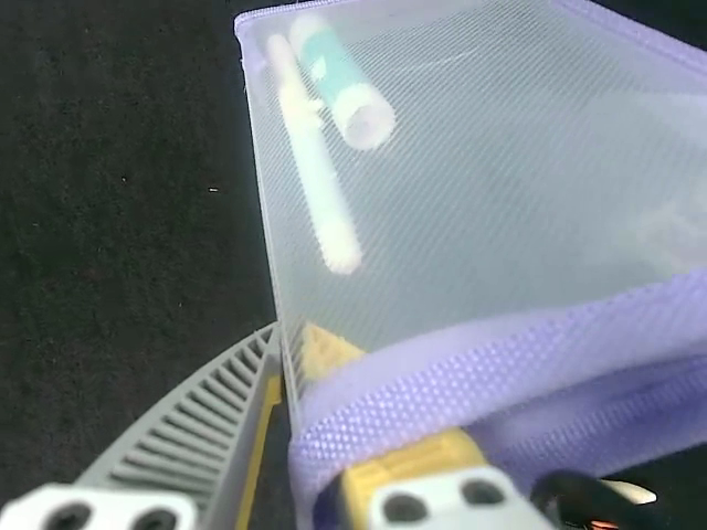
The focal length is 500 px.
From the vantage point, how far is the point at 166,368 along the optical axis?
26.0 centimetres

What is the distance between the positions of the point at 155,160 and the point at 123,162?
1.6 centimetres

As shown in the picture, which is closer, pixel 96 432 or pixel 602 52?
pixel 602 52

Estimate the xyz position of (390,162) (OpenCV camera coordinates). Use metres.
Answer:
(0.019, -0.036, 0.190)

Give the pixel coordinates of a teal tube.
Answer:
[340,72]

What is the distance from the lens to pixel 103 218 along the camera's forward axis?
0.250 metres

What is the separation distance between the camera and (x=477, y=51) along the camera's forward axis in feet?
0.670

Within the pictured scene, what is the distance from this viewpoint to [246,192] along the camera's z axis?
24.6cm

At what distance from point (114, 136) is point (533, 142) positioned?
190 mm

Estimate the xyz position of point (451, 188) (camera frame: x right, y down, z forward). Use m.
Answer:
(0.040, -0.025, 0.184)

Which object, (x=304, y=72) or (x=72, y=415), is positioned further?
(x=72, y=415)

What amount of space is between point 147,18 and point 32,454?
231 millimetres

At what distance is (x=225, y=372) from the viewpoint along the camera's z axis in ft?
0.319

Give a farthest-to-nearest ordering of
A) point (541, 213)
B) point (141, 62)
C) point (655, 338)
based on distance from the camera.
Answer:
point (141, 62) → point (541, 213) → point (655, 338)

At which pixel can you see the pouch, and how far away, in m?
(475, 210), 0.179 m

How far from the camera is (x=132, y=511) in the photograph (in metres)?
0.064

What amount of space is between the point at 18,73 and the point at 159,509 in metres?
0.249

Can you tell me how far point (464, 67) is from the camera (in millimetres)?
203

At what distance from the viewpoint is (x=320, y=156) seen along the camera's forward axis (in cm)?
19.0

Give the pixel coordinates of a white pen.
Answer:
[317, 199]
